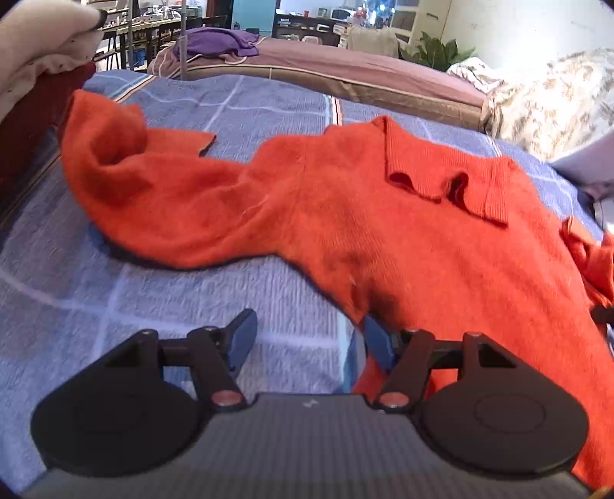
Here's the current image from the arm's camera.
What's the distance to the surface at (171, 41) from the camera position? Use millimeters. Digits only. 2241
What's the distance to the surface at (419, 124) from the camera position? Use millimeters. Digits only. 413
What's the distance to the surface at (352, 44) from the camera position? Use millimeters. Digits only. 2090
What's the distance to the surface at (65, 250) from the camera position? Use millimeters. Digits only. 162
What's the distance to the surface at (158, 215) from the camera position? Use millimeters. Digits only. 176
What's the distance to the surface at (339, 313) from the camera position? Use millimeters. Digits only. 171
